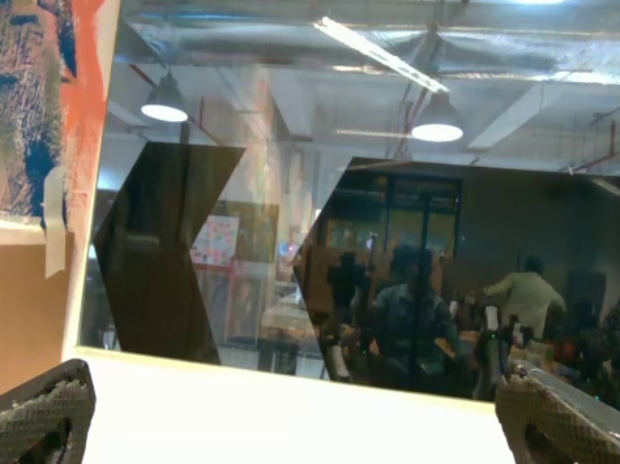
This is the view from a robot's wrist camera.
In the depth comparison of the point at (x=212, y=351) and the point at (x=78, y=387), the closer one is the point at (x=78, y=387).
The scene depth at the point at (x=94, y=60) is 80 centimetres.
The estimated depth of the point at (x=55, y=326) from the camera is 74 centimetres.
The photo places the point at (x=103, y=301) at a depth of 82 centimetres.
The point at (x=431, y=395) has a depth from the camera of 76 centimetres.
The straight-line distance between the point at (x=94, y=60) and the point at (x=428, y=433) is 92 centimetres.
